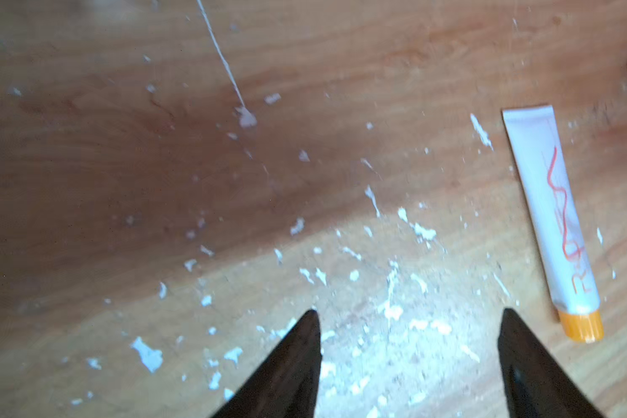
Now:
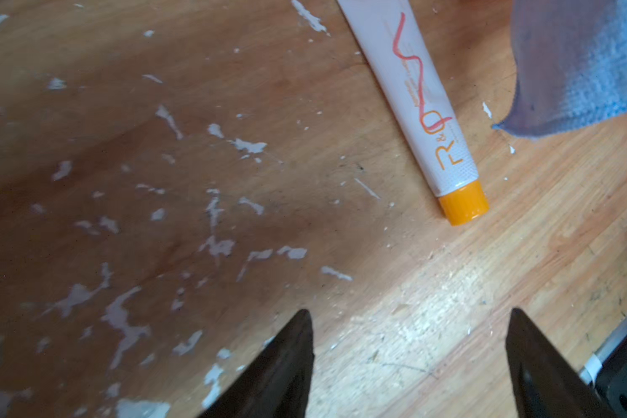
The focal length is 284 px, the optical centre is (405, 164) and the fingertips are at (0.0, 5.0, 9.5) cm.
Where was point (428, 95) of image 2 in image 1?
[569, 225]
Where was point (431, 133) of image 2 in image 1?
[570, 260]
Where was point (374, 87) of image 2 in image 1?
[519, 199]
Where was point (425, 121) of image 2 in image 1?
[567, 249]
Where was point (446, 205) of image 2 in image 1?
[568, 321]
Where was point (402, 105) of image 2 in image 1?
[548, 228]
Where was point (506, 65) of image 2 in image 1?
[619, 198]
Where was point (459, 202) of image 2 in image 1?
[581, 324]
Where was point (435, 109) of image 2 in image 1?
[574, 240]
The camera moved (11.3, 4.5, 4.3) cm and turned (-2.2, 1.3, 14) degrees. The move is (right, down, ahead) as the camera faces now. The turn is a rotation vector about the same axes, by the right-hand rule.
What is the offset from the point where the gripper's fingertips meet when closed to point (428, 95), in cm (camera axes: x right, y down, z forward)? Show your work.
In image 1: (569, 225)
Lens distortion: small
Without the rotation = (569, 225) rotated by (2.2, -1.3, -14) degrees = (568, 173)
Disparity in x = 568 - 428 = 140 px
Pixels from centre = 568 - 405 = 163 px
Depth = (focal length * move right - pixels from centre * move ahead) / disparity = (284 * 11.3 - 163 * 4.3) / 140 = (3209.2 - 700.9) / 140 = 2508.3 / 140 = 17.9 cm
Right of the camera ~ 1.4 cm
Down from the camera ~ -4.1 cm
Offset = (right, down, depth) - fingertips = (1.4, -4.1, 17.9) - (0.0, 5.0, 9.5) = (1.4, -9.1, 8.4) cm
Would the fingertips close on that exact spot? no
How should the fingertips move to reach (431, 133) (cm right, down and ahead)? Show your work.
In image 1: (570, 260)
Lens distortion: small
Without the rotation = (570, 260) rotated by (2.2, -1.3, -14) degrees = (577, 206)
Disparity in x = 577 - 431 = 146 px
Pixels from centre = 577 - 405 = 172 px
Depth = (focal length * move right - pixels from centre * move ahead) / disparity = (284 * 11.3 - 172 * 4.3) / 146 = (3209.2 - 739.6) / 146 = 2469.6 / 146 = 16.9 cm
Right of the camera ~ 1.5 cm
Down from the camera ~ -1.7 cm
Offset = (right, down, depth) - fingertips = (1.5, -1.7, 16.9) - (0.0, 5.0, 9.5) = (1.5, -6.7, 7.4) cm
Would the fingertips close on that exact spot? no
